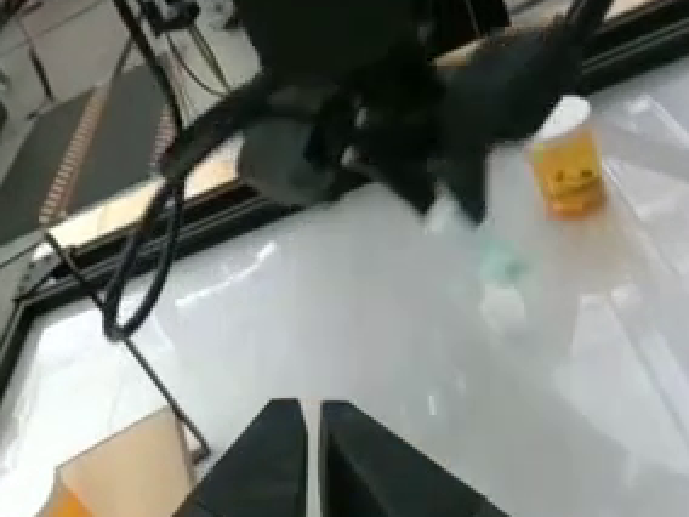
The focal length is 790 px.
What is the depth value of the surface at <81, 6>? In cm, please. About 476.2cm.
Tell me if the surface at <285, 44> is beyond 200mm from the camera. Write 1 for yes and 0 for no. 1
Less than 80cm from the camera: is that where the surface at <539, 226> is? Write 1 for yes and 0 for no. 1
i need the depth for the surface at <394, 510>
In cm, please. About 7.2cm.
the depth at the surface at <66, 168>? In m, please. About 3.350m.
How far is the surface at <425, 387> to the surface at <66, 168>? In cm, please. About 318.3cm.
